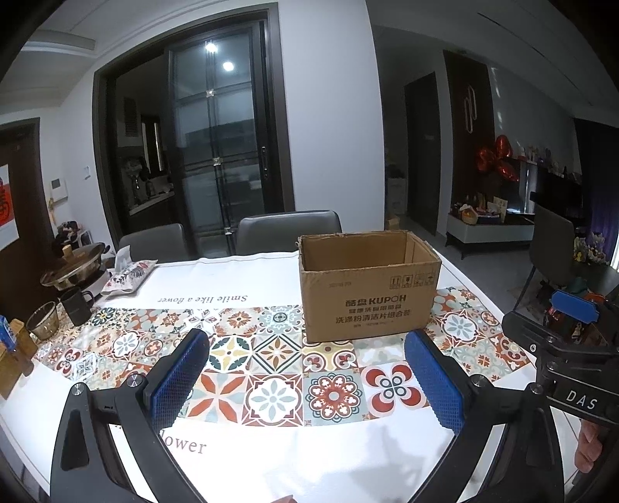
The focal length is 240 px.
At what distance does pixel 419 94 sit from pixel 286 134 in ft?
8.020

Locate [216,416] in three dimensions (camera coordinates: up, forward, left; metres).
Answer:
(-0.228, 0.283, 0.133)

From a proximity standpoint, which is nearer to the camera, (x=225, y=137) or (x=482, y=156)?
(x=225, y=137)

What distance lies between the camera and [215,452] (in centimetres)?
22.8

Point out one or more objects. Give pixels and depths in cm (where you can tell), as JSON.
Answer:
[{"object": "floral packet", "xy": [128, 277], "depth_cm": 60.0}, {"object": "lidded pot", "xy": [76, 265]}, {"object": "dark mug", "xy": [77, 306]}, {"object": "open cardboard box", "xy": [368, 286], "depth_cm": 35.8}]

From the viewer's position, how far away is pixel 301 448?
0.786 feet

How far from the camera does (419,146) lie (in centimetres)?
276.9

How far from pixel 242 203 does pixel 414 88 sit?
2915 millimetres

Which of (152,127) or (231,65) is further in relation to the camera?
(152,127)

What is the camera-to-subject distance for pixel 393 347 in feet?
1.270

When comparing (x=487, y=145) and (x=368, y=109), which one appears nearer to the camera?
(x=368, y=109)

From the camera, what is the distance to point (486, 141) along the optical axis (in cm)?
183.6

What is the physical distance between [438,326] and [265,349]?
343 millimetres

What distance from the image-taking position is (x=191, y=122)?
1.295 metres

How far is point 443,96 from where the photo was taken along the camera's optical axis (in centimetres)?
182.3

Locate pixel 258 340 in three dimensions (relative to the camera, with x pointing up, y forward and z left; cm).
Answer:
(-14.8, 43.4, 9.2)

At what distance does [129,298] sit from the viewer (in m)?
0.589

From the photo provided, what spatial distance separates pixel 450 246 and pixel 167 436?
2.890m
